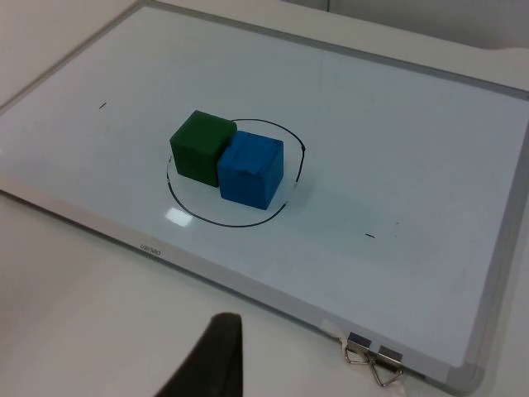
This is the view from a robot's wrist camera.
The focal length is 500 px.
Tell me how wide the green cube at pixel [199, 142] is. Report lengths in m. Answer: approximately 0.053 m
